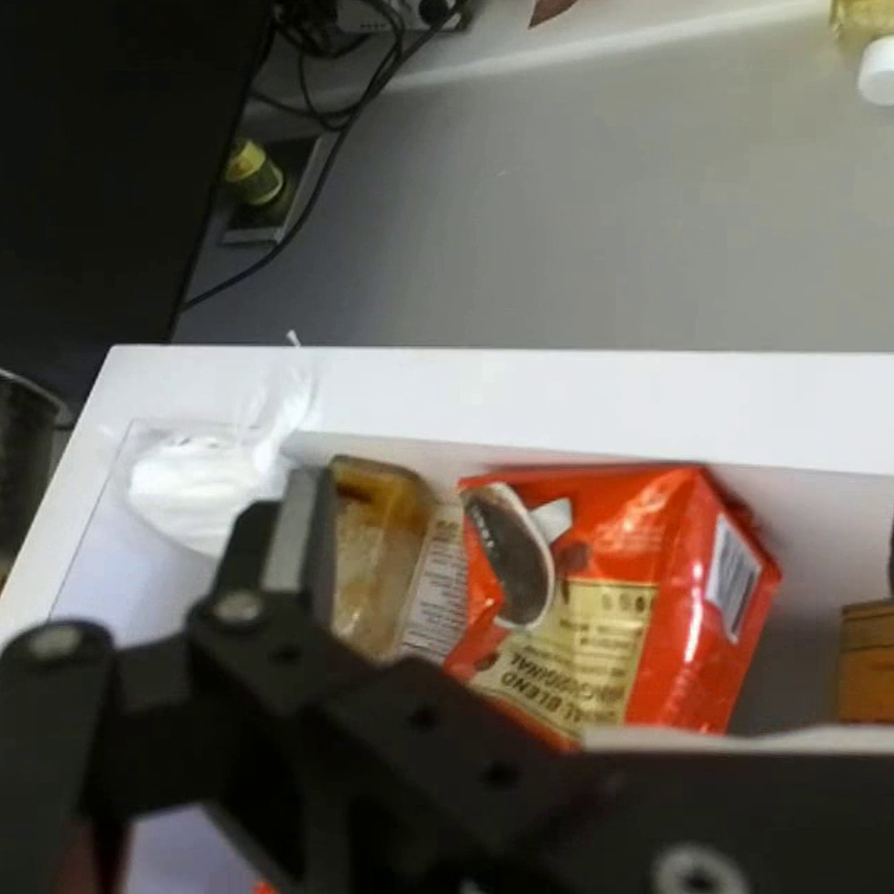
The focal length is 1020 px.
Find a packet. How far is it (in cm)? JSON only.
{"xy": [622, 576], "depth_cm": 33.5}
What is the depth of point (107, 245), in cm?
53.0
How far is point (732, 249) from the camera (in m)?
0.592
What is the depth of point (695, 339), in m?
0.580
